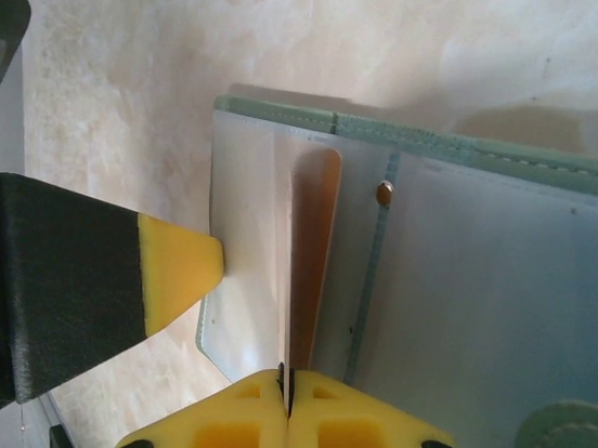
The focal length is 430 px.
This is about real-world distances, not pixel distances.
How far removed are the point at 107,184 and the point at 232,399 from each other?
22.5 centimetres

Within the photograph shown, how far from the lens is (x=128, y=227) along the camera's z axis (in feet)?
0.377

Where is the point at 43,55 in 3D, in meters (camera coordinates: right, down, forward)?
(-0.228, -0.151, 0.374)

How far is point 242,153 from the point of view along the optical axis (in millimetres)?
155

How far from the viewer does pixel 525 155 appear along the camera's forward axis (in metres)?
0.084

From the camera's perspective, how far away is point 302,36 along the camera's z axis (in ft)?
0.425

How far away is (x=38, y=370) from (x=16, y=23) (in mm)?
119

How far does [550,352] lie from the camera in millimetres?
81

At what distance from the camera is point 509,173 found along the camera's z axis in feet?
0.280

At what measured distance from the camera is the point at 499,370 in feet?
0.288

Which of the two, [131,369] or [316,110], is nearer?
[316,110]

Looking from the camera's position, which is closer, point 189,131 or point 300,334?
point 300,334

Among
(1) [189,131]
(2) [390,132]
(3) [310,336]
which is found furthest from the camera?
(1) [189,131]

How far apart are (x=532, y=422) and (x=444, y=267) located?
35mm

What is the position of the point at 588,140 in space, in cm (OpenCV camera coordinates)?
(5.2, -1.5, 7.7)

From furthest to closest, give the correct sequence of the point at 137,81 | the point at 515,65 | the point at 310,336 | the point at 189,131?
the point at 137,81 → the point at 189,131 → the point at 310,336 → the point at 515,65

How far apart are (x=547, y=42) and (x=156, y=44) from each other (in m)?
0.177

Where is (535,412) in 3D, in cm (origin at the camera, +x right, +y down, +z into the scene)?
(4.6, 3.7, 8.3)

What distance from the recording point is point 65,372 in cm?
10.8

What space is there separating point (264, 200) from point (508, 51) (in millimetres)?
83

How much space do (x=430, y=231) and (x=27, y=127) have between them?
0.480 meters

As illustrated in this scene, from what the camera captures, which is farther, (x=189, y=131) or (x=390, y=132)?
(x=189, y=131)

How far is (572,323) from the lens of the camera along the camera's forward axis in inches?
3.07
